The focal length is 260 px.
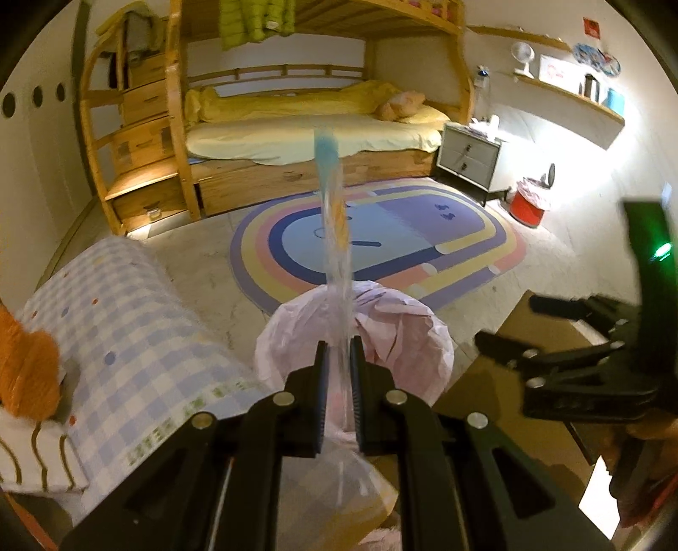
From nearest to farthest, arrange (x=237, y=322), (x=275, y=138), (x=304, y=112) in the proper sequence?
1. (x=237, y=322)
2. (x=275, y=138)
3. (x=304, y=112)

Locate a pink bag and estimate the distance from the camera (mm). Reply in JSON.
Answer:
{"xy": [398, 334], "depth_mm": 442}

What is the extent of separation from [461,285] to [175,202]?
139.4 centimetres

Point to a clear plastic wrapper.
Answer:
(334,221)

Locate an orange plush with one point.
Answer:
[25,364]

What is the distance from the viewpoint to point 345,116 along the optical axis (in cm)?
168.6

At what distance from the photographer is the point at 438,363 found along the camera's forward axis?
33.1 cm

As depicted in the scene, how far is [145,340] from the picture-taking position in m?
0.17

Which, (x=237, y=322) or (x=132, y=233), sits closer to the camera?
(x=237, y=322)

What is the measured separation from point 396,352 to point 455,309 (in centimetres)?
43.3

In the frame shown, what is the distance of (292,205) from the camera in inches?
48.30

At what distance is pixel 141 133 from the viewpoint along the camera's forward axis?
0.93m

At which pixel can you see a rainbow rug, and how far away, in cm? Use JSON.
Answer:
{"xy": [373, 241], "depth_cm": 102.8}

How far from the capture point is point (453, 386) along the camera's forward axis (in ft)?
0.96

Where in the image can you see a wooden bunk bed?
(313, 135)

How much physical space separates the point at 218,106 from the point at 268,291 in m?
1.69

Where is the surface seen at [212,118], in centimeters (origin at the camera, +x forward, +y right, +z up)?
(144.6, -91.2, 122.3)

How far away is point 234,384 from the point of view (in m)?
0.17

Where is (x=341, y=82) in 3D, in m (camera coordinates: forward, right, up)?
(2.137, 0.036, 2.150)

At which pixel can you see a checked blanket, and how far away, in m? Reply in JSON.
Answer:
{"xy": [126, 321], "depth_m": 0.181}

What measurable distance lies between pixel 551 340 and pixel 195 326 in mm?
514

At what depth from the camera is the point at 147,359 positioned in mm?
158

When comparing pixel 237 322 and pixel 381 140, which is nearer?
pixel 237 322
